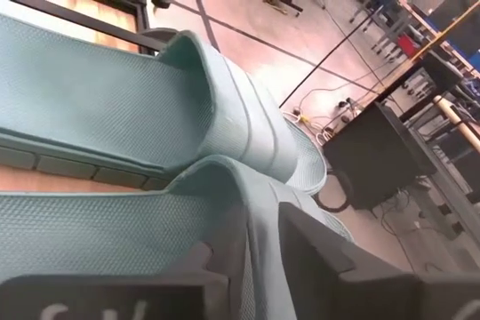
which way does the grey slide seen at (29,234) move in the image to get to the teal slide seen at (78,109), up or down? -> up
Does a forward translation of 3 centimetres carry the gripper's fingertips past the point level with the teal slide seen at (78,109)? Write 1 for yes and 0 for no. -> 0
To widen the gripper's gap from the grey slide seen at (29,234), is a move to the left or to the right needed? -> right
